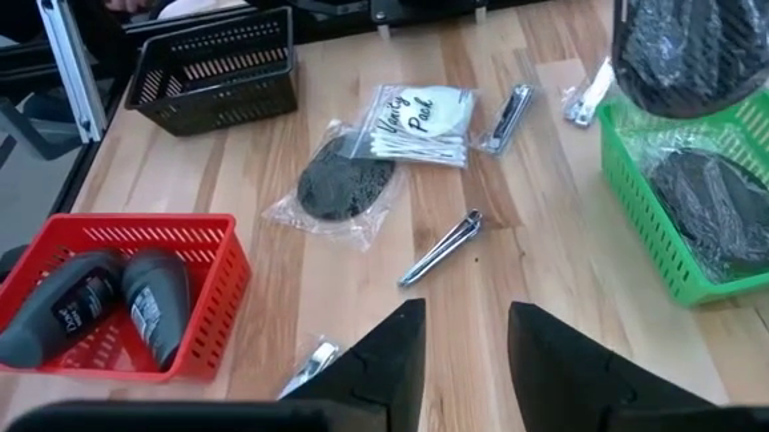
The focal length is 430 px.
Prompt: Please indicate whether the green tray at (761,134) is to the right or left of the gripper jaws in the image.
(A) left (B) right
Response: (B)

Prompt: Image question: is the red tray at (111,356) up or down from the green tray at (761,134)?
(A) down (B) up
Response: (A)

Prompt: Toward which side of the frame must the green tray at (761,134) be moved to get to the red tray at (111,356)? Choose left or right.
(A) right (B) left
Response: (B)

